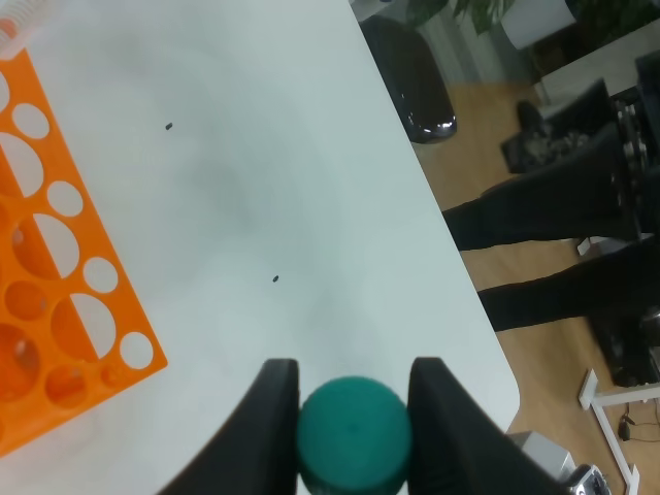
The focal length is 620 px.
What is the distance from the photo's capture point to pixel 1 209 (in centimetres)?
24.7

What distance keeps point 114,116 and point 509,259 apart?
105.10 inches

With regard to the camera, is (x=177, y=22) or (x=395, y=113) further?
(x=395, y=113)

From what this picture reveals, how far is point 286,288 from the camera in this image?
442mm

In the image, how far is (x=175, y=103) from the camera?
0.417 m

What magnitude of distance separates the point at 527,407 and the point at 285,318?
7.418ft

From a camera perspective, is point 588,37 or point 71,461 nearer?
point 71,461

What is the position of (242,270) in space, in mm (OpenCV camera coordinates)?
(-61, 13, 414)

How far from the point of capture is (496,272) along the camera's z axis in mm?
2702

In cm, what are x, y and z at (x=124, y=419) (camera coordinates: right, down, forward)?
(-10.5, 8.3, 31.3)

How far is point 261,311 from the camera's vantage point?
1.360 feet

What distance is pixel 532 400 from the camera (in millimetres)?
2531

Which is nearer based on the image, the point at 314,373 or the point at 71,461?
the point at 71,461

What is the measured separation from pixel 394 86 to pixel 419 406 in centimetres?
125.1

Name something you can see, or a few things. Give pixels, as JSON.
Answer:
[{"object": "rack", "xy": [62, 268]}]

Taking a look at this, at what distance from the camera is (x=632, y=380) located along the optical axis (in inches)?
137.96

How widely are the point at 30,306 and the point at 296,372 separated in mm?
170

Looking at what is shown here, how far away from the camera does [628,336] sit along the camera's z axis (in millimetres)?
3520
